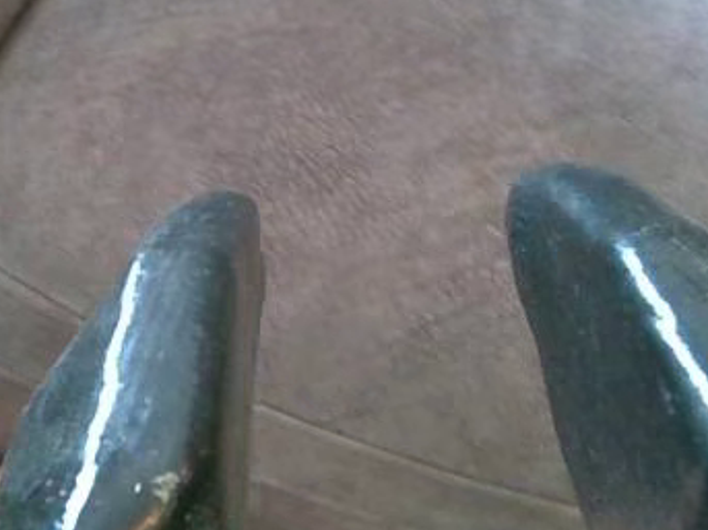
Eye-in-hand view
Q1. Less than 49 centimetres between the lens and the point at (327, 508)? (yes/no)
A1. yes

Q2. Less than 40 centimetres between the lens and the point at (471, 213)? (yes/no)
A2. yes

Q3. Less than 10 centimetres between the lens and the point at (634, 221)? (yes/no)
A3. yes

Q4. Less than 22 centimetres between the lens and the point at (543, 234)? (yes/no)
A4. yes

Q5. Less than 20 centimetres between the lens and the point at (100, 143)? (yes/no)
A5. no

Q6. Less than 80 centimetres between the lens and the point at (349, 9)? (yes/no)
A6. yes

